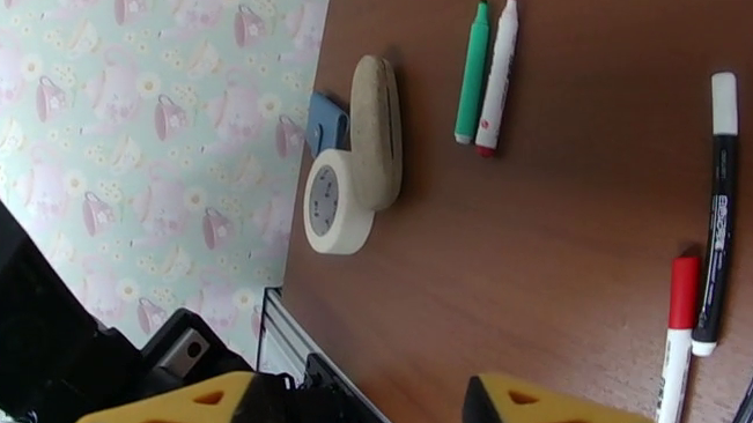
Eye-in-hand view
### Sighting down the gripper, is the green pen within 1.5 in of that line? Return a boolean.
false

